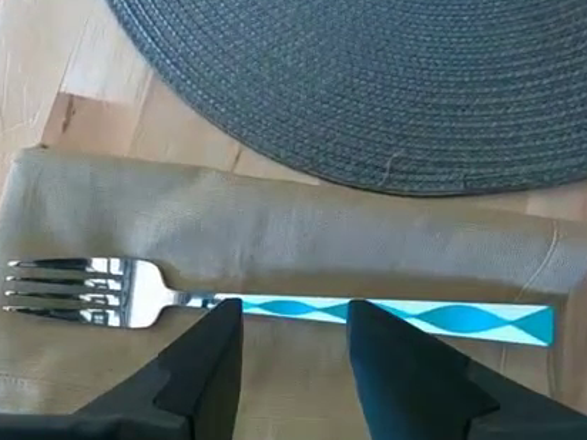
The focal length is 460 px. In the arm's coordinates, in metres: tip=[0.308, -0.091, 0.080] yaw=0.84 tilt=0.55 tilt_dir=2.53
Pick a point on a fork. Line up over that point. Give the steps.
Fork: at (101, 291)
Where the gripper would land: (293, 327)
Error right in the image ≈ -0.081 m
Error up in the image ≈ 0.016 m
Image right, in the arm's axes = (cos(yaw), sin(yaw)) = (cos(0.84), sin(0.84)) = (0.667, 0.745)
Image up, in the arm's axes = (-sin(yaw), cos(yaw)) = (-0.745, 0.667)
Move = error right × image right + error up × image up = -0.081 × (0.667, 0.745) + 0.016 × (-0.745, 0.667) = (-0.066, -0.050) m
Goal = tip + move = (0.308, -0.091) + (-0.066, -0.050) = (0.242, -0.141) m
Length of the move = √((-0.066)² + (-0.050)²) = 0.083 m
Already lined up (within 0.02 m)? 0.083 ≥ 0.02, so no
